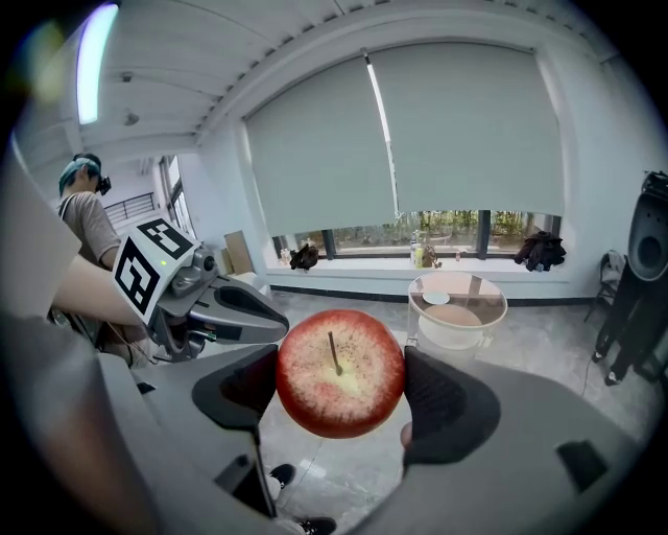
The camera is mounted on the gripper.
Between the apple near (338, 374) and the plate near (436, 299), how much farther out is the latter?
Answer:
I'd say 0.78 metres.
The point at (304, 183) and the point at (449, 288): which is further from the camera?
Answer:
The more distant is the point at (304, 183).
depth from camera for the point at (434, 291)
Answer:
Approximately 0.92 metres.
